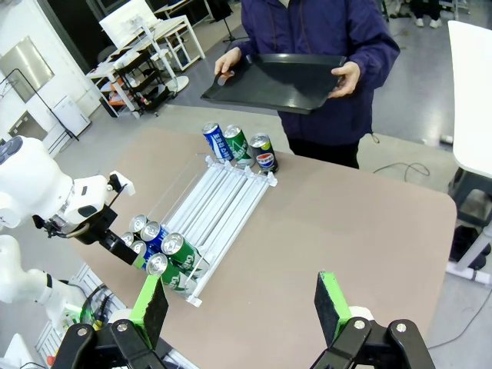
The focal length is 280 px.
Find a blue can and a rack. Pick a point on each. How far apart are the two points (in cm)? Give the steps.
Blue can: pixel (212, 132), depth ≈ 75.9 cm
Rack: pixel (217, 200), depth ≈ 76.4 cm
Gap across the image ≈ 18.7 cm
Depth gap = 76.4 − 75.9 = 0.5 cm
Total distance = √(gap across the image² + depth gap²) = √(18.7² + 0.5²) = 18.7 cm
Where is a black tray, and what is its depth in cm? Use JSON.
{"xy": [286, 76], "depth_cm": 65.3}
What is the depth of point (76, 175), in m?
2.802
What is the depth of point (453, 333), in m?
0.988
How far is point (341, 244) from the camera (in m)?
0.580
